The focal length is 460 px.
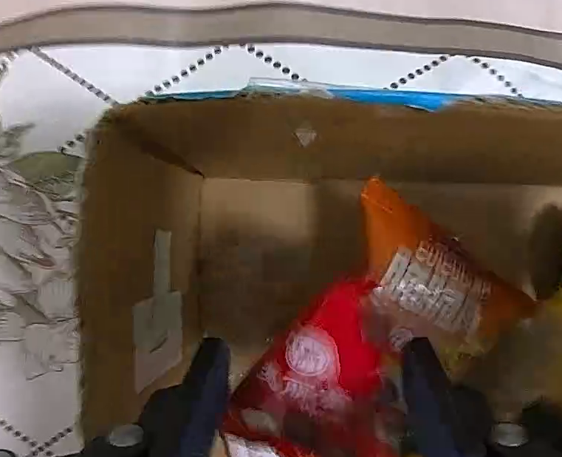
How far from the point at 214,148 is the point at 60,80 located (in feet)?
0.322

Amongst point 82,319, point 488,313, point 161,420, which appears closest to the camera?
point 161,420

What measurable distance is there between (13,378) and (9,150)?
0.112 metres

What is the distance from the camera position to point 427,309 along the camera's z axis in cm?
16.1

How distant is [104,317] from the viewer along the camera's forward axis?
0.127 meters

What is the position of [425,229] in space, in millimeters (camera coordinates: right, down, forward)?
(54, 1, 166)

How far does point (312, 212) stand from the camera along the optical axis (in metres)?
0.221

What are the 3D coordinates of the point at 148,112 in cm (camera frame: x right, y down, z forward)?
(-3.7, -3.2, 12.0)

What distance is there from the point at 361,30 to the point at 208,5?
0.266 feet

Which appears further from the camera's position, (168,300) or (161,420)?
(168,300)

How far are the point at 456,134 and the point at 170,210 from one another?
11.2cm

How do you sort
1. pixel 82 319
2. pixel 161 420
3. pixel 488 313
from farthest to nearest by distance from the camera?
pixel 488 313
pixel 82 319
pixel 161 420

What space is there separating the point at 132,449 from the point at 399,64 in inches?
8.22

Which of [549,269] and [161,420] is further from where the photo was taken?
[549,269]

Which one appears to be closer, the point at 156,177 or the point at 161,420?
the point at 161,420

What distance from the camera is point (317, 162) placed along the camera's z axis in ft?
0.584

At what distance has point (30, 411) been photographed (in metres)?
0.186

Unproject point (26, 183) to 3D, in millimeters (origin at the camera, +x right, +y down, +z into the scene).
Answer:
(-126, -21, 198)

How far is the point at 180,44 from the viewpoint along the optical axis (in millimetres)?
213

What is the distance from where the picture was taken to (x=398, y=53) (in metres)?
0.216

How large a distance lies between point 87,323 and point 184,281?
82 mm

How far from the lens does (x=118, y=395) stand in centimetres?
13.3

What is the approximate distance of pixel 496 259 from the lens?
0.214 m
